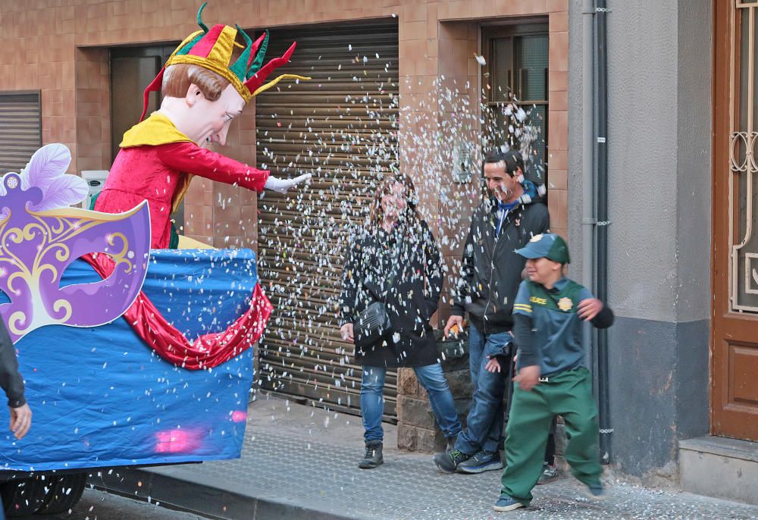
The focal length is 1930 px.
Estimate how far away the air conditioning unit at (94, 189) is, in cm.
1760.9
